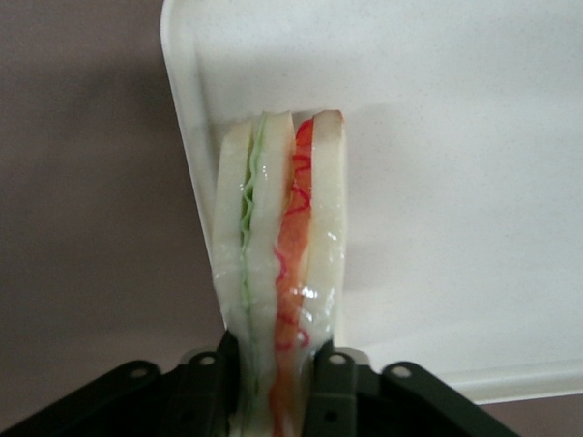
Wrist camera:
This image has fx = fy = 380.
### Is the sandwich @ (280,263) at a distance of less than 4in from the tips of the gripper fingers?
Yes.

